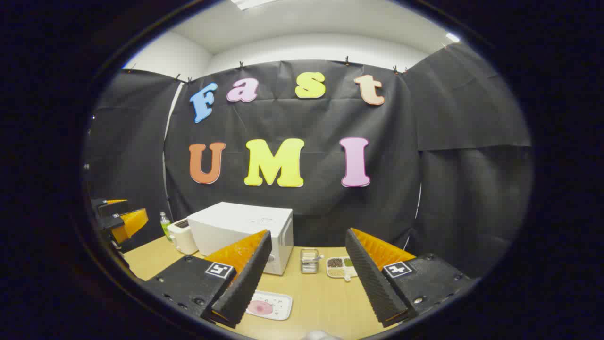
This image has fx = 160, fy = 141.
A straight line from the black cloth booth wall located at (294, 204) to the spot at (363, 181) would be 42 cm long.
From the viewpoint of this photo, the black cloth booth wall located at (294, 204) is 86 cm away.
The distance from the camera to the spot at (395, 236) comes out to 79 cm.
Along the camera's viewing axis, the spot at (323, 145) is 84 cm out.
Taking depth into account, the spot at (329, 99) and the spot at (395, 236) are 110 cm apart.
